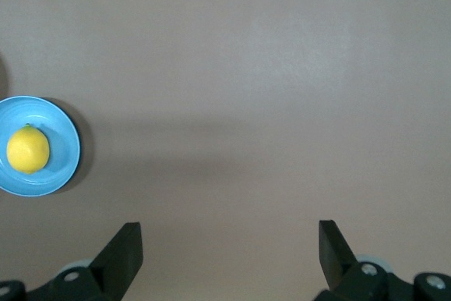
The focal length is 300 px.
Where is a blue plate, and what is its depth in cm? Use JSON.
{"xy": [19, 110], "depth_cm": 58.9}
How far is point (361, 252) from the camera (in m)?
0.641
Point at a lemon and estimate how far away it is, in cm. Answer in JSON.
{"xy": [28, 149], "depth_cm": 54.9}
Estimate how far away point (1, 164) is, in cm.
59.6
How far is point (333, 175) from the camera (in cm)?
62.2
